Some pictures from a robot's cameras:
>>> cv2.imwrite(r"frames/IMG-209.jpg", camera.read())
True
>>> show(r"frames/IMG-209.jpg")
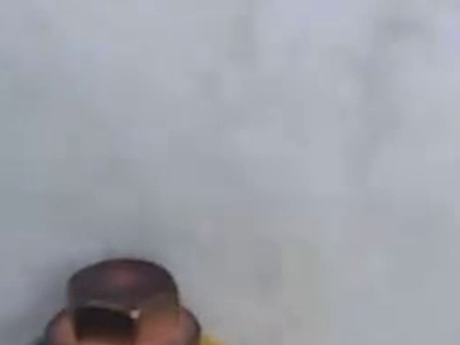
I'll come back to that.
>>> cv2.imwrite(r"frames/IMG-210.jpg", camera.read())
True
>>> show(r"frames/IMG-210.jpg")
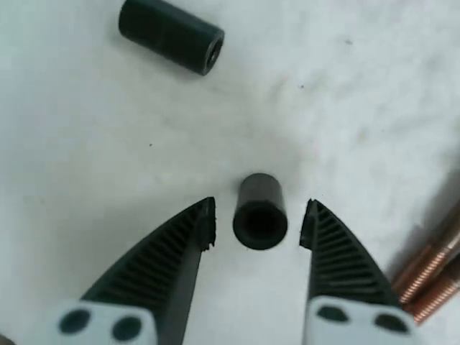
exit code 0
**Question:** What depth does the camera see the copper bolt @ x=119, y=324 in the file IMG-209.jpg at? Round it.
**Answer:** 11 cm

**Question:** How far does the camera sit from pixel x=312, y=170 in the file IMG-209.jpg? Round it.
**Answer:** 11 cm

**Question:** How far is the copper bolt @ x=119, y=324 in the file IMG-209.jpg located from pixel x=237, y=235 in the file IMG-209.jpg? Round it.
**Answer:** 2 cm

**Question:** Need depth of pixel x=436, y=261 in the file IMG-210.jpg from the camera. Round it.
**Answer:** 15 cm

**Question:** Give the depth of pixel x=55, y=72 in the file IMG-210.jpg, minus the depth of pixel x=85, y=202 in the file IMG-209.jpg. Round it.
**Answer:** 5 cm

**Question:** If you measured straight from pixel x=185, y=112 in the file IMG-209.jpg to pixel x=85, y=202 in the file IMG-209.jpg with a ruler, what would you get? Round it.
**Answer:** 2 cm

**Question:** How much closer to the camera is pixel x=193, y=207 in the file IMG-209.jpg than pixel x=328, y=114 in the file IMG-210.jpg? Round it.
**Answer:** 4 cm

